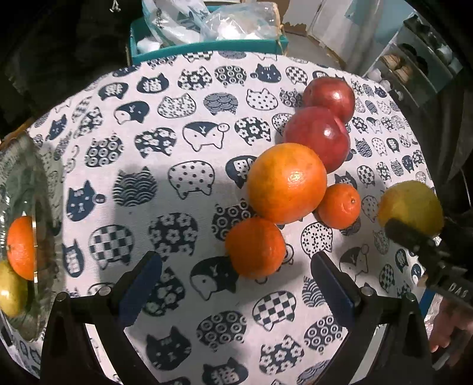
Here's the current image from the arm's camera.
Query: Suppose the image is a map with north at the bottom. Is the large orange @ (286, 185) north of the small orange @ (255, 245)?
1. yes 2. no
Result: 2
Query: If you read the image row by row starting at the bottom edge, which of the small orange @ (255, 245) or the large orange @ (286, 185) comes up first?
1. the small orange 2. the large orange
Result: 1
